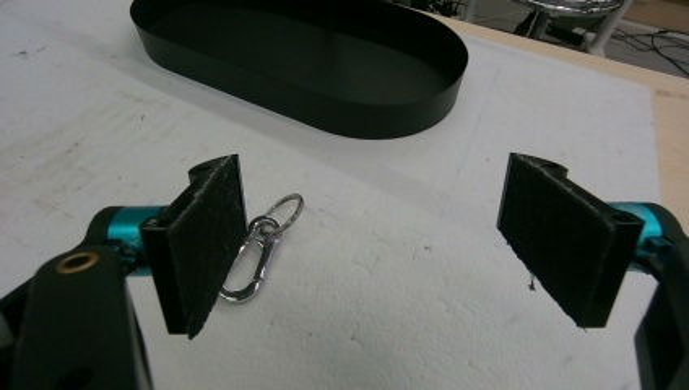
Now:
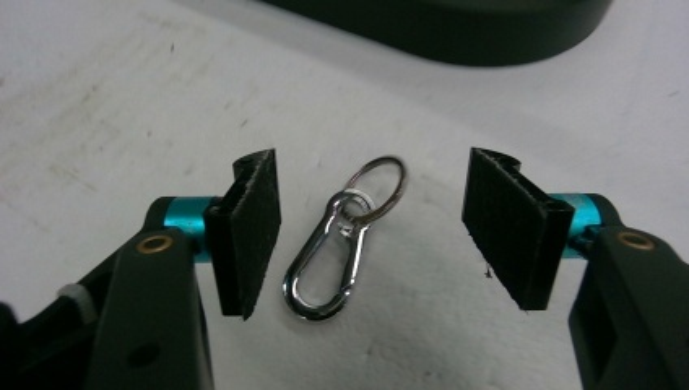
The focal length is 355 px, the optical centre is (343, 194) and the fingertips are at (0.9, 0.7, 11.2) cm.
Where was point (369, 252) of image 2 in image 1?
[278, 258]
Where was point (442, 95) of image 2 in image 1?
[339, 156]
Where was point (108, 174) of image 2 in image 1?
[83, 206]
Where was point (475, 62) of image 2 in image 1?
[362, 136]
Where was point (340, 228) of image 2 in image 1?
[257, 240]
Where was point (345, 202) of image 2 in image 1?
[263, 223]
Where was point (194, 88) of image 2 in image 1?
[157, 146]
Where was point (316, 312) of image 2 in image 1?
[236, 295]
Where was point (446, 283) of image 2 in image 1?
[328, 277]
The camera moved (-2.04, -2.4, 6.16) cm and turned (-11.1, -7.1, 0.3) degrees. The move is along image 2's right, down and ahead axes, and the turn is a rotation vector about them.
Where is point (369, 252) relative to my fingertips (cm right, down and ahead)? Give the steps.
In image 1: (278, 258)
Lens distortion: small
Corrected for the turn = (278, 258) rotated by (11.1, 7.1, -0.3) degrees = (324, 188)
Parallax in y = 188 − 252 = -64 px
Pixels from centre = 188 − 194 = -6 px
Depth = (focal length × move down − pixels from centre × move ahead) / parallax = (355 × (-2.4) − (-6) × 6.16) / (-64) = (-852 − (-36.96)) / (-64) = -815.04 / (-64) = 12.7 cm
Right of the camera = (x − centre x) × depth / focal length = (369 − 343) × 12.7 / 355 = 0.9 cm
Down from the camera = (y − centre y) × depth / focal length = (252 − 194) × 12.7 / 355 = 2.1 cm
Offset = (right, down, depth) − fingertips = (0.9, 2.1, 12.7) − (0.9, 0.7, 11.2) = (0.0, 1.4, 1.5) cm
Would closing now pinch that exact spot? no
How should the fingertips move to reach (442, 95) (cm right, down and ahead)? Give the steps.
In image 1: (339, 156)
Lens distortion: small
Corrected for the turn = (339, 156) rotated by (11.1, 7.1, -0.3) degrees = (384, 83)
Parallax in x = 384 − 442 = -58 px
Pixels from centre = 384 − 343 = 41 px
Depth = (focal length × move right − pixels from centre × move ahead) / parallax = (355 × (-2.04) − 41 × 6.16) / (-58) = (-724.2 − 252.56) / (-58) = -976.76 / (-58) = 16.8 cm
Right of the camera = (x − centre x) × depth / focal length = (442 − 343) × 16.8 / 355 = 4.7 cm
Down from the camera = (y − centre y) × depth / focal length = (95 − 194) × 16.8 / 355 = -4.7 cm
Offset = (right, down, depth) − fingertips = (4.7, -4.7, 16.8) − (0.9, 0.7, 11.2) = (3.8, -5.4, 5.6) cm
Would closing now pinch that exact spot? no
